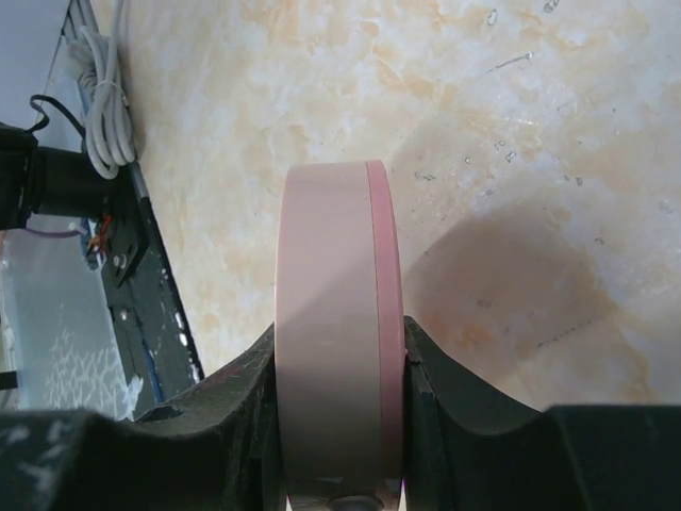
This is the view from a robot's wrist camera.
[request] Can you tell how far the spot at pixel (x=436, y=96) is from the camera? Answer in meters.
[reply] 0.201 meters.
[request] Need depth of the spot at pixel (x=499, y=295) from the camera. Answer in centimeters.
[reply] 17.7 centimeters.
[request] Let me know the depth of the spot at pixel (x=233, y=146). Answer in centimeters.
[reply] 32.0 centimeters.
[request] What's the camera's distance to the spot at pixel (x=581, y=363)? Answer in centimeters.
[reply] 15.5 centimeters.
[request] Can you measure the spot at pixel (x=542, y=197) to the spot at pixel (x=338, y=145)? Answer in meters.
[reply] 0.115 meters.
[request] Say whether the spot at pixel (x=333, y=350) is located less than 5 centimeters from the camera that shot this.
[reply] No.
